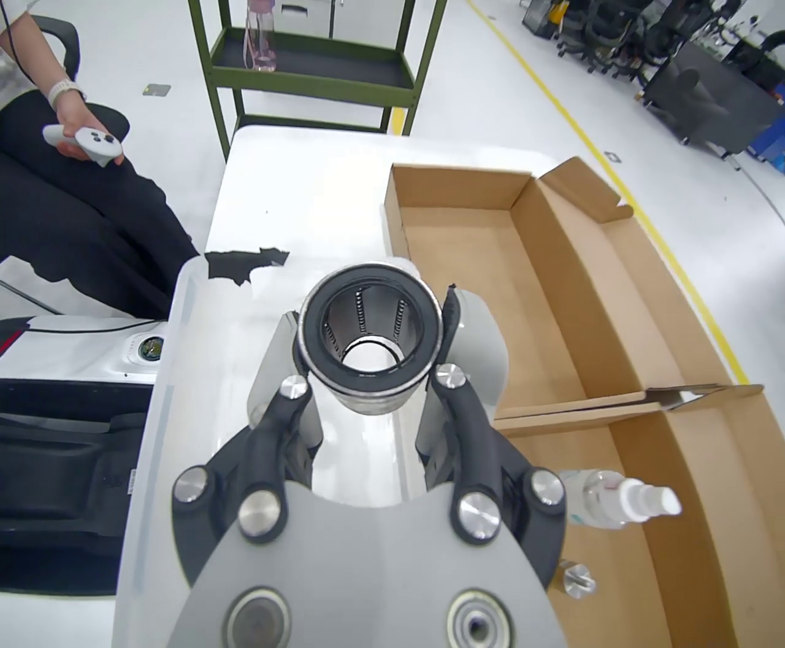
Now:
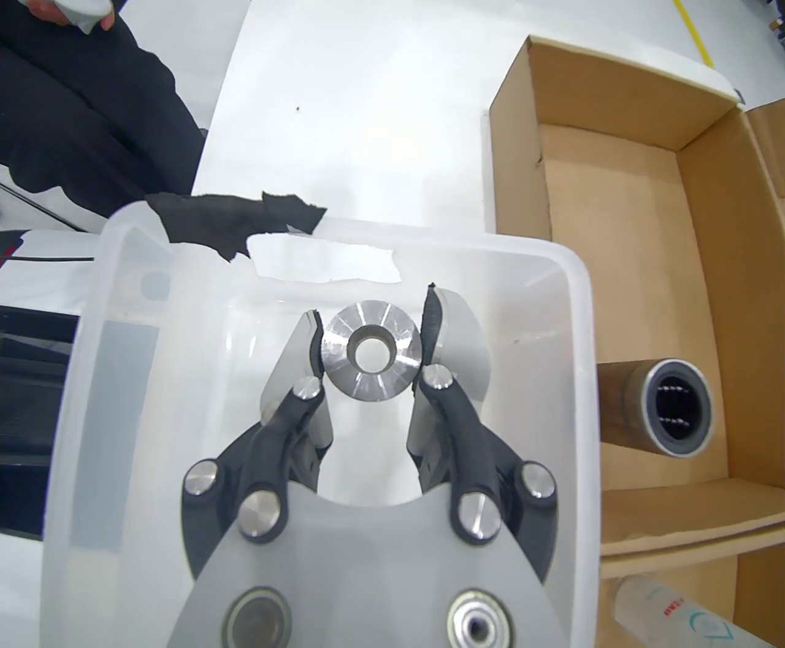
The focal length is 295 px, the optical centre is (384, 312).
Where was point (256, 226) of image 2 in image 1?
[257, 263]
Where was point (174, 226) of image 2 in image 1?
[213, 267]
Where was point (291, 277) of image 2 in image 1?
[271, 298]
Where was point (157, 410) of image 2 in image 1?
[185, 393]
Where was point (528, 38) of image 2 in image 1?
[393, 164]
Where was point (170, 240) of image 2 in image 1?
[209, 277]
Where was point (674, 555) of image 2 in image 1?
[513, 418]
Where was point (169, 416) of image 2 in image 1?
[192, 398]
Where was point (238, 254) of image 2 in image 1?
[245, 281]
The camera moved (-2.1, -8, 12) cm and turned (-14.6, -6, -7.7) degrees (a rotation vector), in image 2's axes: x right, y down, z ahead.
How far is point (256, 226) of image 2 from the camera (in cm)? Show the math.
In image 1: (257, 263)
Lens distortion: small
Without the rotation = (257, 263) rotated by (14.6, 6, 7.7) degrees = (296, 168)
Parallax in y = 168 - 226 = -58 px
Pixels from centre = 168 - 312 = -144 px
Depth = (focal length · move down - pixels from centre · move ahead) / parallax = (295 · (-8) - (-144) · 12) / (-58) = (-2360 - (-1728)) / (-58) = -632 / (-58) = 10.9 cm
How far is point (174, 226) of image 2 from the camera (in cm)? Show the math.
In image 1: (213, 267)
Lens distortion: small
Without the rotation = (213, 267) rotated by (14.6, 6, 7.7) degrees = (253, 168)
Parallax in x = 253 - 174 = 79 px
Pixels from centre = 253 - 384 = -131 px
Depth = (focal length · move right - pixels from centre · move ahead) / parallax = (295 · (-2.1) - (-131) · 12) / 79 = (-619.5 - (-1572)) / 79 = 952.5 / 79 = 12.1 cm
